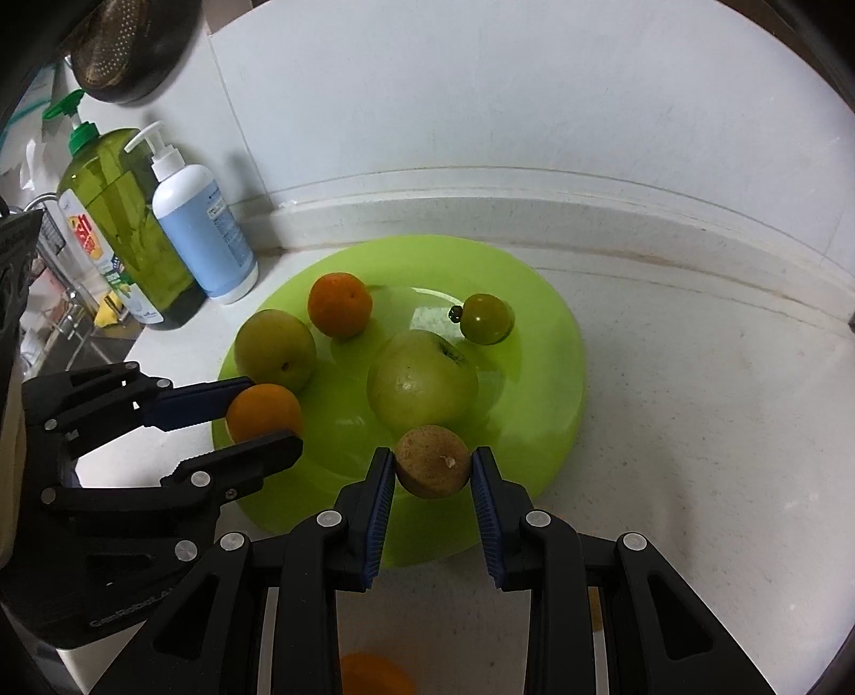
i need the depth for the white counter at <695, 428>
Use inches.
Relative to the camera, the white counter at <695, 428> sits at a depth of 5.6in.
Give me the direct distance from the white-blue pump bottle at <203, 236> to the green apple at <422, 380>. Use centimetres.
The distance of the white-blue pump bottle at <203, 236> from the green apple at <422, 380> is about 22.5cm.
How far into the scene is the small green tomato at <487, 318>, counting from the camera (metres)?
The small green tomato at <487, 318> appears at a camera distance of 0.174m.
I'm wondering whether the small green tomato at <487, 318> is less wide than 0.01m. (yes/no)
No
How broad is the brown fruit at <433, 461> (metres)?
To fit around the brown fruit at <433, 461>, the fingers should spread 0.027m.
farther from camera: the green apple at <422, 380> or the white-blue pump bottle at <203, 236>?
For the green apple at <422, 380> versus the white-blue pump bottle at <203, 236>, the deeper object is the white-blue pump bottle.
